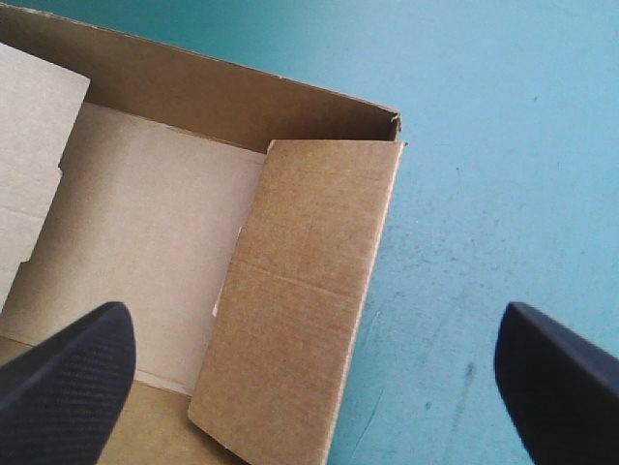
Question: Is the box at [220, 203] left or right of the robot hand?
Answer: That's left.

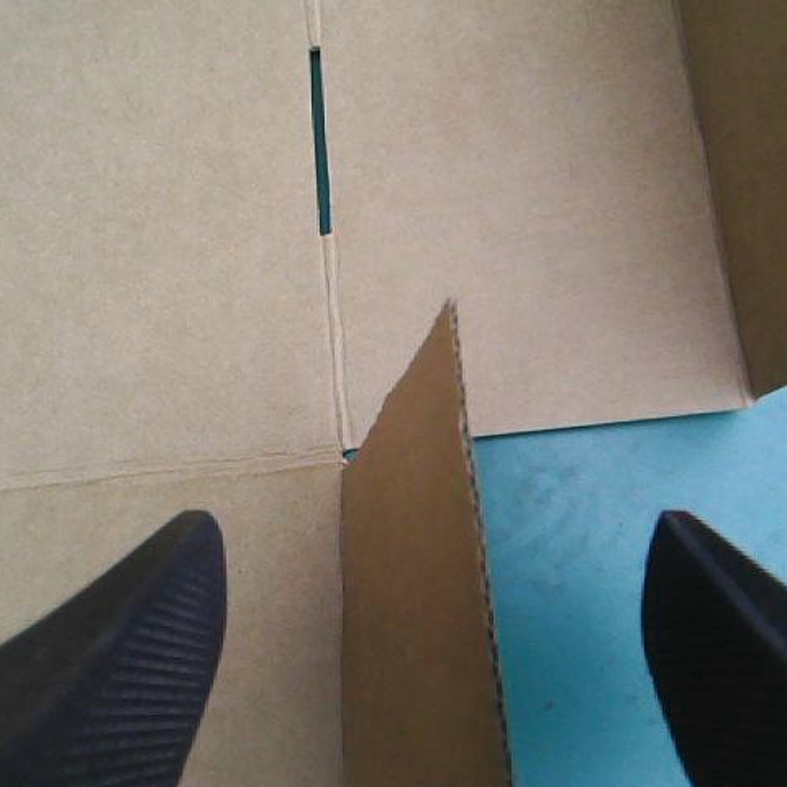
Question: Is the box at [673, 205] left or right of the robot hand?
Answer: That's right.

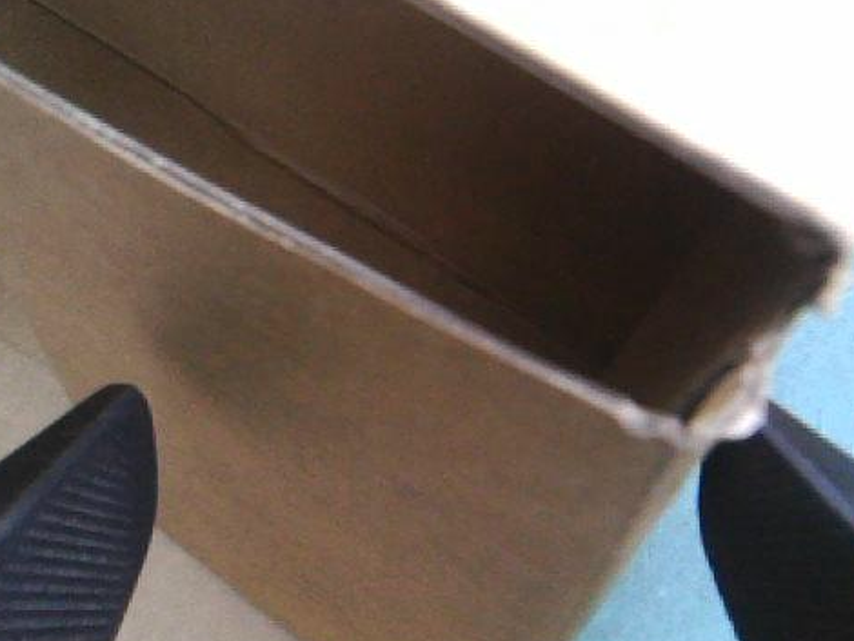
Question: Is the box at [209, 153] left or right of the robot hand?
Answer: That's left.

